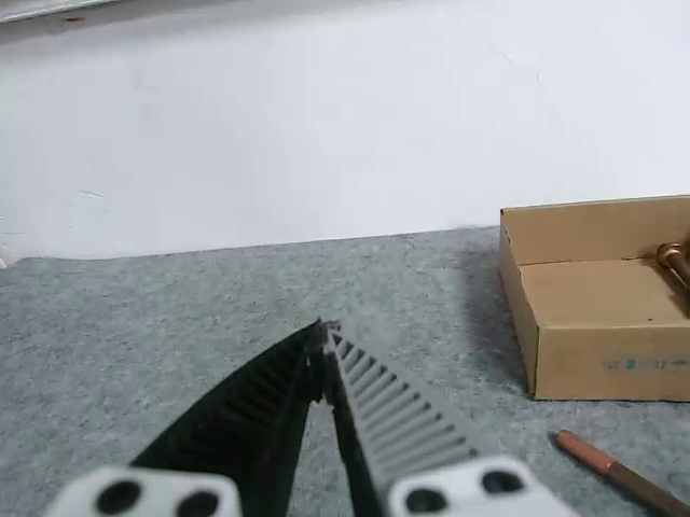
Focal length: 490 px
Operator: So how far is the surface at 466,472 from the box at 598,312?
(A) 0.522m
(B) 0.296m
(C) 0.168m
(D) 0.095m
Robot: B
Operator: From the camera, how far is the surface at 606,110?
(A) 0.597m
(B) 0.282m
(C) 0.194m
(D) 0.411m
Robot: D
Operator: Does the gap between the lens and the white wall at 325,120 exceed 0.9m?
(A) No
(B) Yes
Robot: A
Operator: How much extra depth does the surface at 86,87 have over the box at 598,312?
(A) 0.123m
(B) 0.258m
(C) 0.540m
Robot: A
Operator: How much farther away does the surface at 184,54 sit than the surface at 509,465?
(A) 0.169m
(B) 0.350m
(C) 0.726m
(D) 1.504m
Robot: B
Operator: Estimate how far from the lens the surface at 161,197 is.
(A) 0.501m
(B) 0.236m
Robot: A
